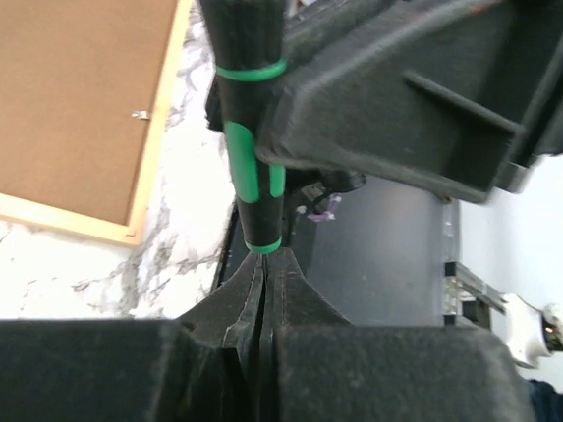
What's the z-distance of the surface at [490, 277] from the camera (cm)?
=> approx. 96.9 cm
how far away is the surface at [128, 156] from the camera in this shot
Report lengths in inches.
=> approx. 14.8 in
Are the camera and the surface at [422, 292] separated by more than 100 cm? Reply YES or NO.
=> NO
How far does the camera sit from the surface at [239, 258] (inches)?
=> approx. 17.5 in
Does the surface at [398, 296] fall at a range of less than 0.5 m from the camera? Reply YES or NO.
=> NO
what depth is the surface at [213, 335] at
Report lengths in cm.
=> approx. 6.9 cm
